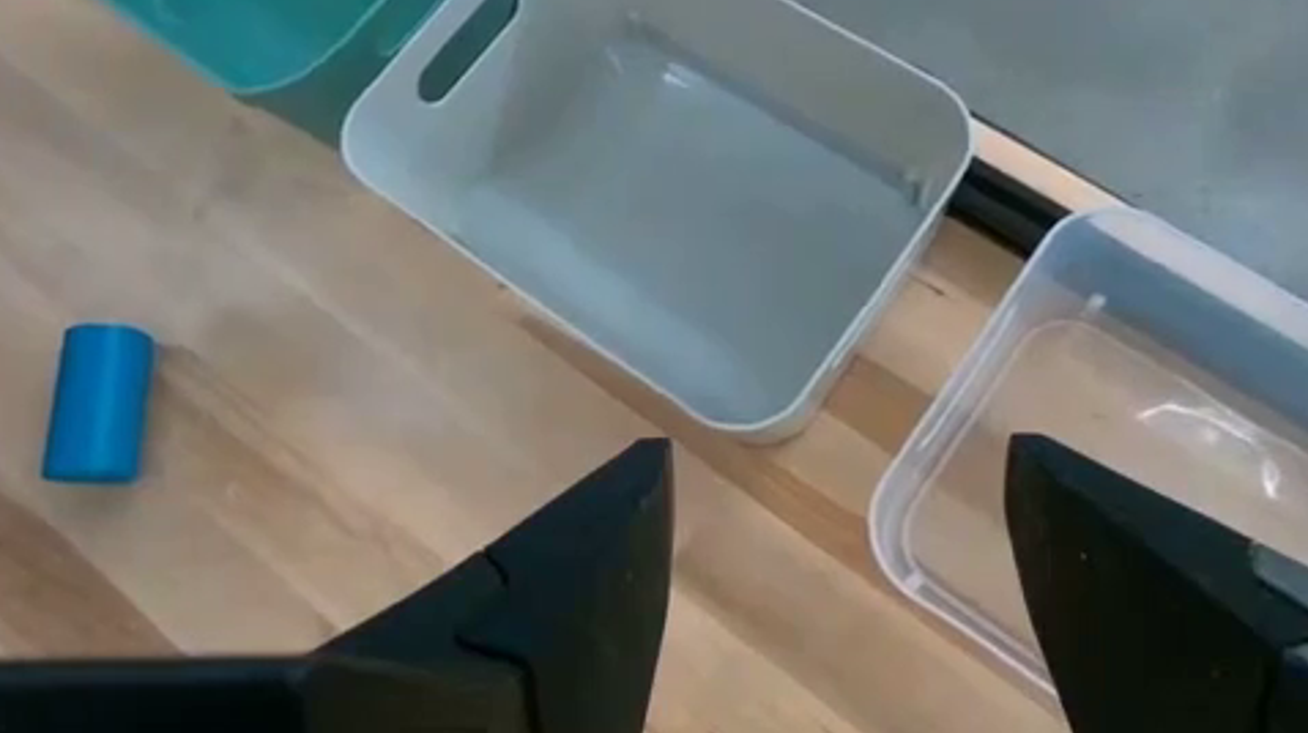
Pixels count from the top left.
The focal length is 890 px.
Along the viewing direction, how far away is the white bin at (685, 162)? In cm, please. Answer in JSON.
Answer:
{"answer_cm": 38.9}
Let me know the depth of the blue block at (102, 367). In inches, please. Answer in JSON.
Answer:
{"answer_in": 14.0}
